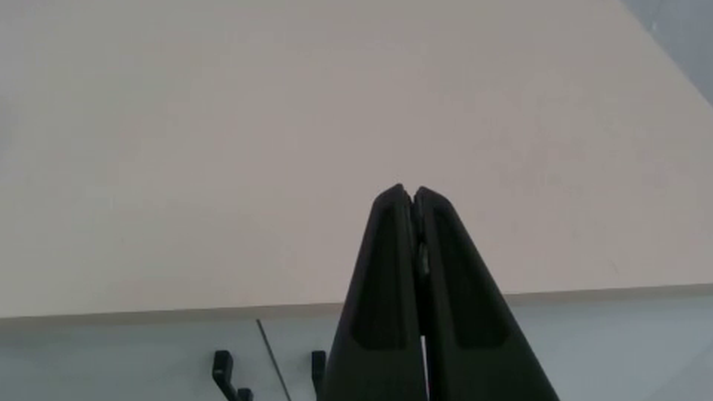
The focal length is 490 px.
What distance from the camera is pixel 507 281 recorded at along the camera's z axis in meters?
0.34

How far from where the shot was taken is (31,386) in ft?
1.43

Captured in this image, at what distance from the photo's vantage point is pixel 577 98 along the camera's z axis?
0.47 metres

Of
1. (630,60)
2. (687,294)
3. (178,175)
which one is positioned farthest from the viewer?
(630,60)

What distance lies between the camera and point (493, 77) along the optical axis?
1.638 ft

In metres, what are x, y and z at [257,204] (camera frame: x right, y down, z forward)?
(-0.079, 0.003, 0.393)

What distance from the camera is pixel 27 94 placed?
50.0 cm

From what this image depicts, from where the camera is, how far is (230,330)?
37.0cm

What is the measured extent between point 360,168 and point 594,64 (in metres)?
0.29

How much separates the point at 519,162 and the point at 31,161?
42.3 cm

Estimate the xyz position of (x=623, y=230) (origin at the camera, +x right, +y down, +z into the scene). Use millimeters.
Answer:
(205, 23, 363)

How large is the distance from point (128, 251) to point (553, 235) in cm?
31.8

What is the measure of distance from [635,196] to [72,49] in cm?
59.4

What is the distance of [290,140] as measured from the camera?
0.44 metres

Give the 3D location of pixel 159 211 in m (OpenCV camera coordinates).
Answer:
(-0.155, 0.009, 0.388)

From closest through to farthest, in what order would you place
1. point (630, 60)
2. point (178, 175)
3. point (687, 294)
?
point (687, 294) → point (178, 175) → point (630, 60)

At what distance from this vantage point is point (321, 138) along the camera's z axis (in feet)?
1.45

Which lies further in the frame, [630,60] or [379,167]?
[630,60]

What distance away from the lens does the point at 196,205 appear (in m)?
0.39

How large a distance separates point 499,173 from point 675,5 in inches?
27.46

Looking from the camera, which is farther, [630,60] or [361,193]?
[630,60]

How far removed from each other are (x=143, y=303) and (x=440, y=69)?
0.36 metres
